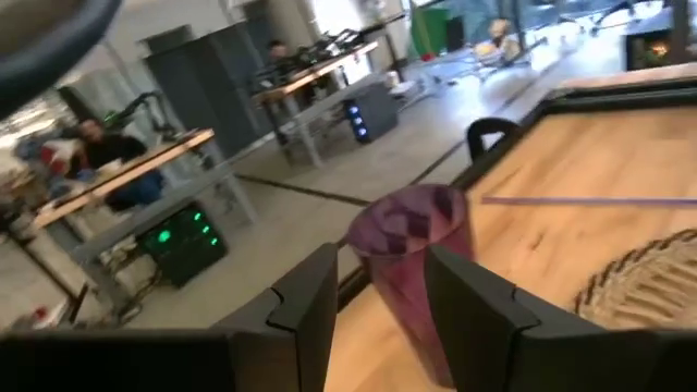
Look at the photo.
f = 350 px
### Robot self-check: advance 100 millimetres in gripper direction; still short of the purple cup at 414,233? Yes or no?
Yes.

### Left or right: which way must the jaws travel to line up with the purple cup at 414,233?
Right.

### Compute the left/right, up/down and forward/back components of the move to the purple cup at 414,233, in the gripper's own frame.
Right 43 millimetres, down 74 millimetres and forward 175 millimetres.

